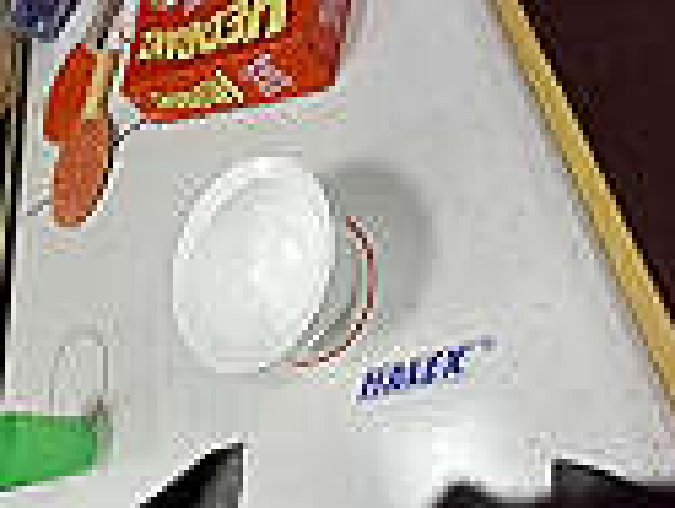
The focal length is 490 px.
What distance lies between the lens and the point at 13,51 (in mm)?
928

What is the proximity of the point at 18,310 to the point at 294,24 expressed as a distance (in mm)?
572

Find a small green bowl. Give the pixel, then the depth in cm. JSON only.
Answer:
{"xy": [40, 451], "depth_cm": 45.0}

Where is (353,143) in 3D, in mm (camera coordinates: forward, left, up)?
(373, -12, 85)

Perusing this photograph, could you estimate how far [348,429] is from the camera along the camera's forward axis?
0.330 metres

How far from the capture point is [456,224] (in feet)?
1.023

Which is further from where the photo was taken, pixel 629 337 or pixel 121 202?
pixel 121 202

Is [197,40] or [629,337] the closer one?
[629,337]

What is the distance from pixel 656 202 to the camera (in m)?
0.908

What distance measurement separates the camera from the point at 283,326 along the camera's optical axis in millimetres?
366

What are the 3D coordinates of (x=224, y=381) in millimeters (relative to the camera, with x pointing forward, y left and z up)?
(406, 95, -106)

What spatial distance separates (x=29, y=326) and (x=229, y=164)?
1.321 feet

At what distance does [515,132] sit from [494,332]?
0.122 m

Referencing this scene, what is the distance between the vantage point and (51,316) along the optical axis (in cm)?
60.5

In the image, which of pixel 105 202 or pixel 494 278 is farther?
pixel 105 202

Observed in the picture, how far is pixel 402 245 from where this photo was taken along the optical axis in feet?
1.091

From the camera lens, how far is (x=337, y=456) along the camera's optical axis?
1.082ft

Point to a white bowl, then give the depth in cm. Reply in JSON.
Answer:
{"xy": [256, 262], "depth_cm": 38.9}

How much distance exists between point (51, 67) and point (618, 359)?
3.038 feet
